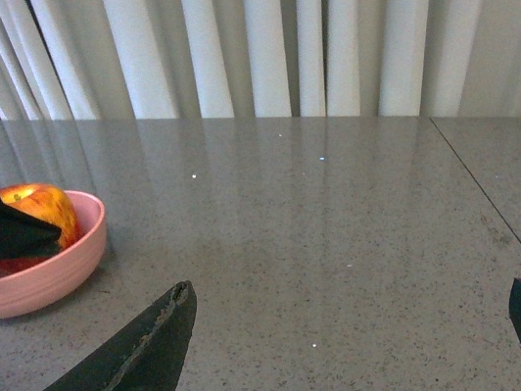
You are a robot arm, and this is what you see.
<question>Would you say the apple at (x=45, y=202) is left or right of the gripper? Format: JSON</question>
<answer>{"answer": "left"}</answer>
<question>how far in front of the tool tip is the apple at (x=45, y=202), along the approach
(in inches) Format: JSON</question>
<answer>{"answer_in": 8.0}</answer>
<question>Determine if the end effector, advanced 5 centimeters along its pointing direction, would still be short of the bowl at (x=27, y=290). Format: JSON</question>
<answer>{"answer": true}</answer>
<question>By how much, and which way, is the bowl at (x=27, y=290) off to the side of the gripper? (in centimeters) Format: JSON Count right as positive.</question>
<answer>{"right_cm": -20.8}</answer>
